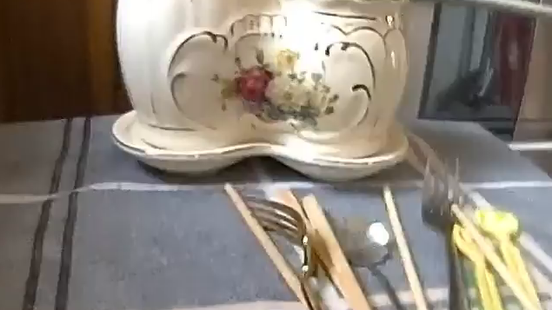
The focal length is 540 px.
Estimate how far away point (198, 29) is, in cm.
26.5
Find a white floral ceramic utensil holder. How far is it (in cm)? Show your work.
Position in the image: (237, 62)
Endpoints: (117, 42), (405, 50)
Size in pixels = sqrt((405 - 117)^2 + (50 - 42)^2) = 288 px
Physical size ≈ 16.3 cm
Distance = focal length * physical size / size in pixels = 540 * 16.3 / 288 = 30.6 cm
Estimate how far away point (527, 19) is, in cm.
69.3
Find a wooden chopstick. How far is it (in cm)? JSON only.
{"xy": [396, 227], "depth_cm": 28.5}
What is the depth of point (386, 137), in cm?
32.9
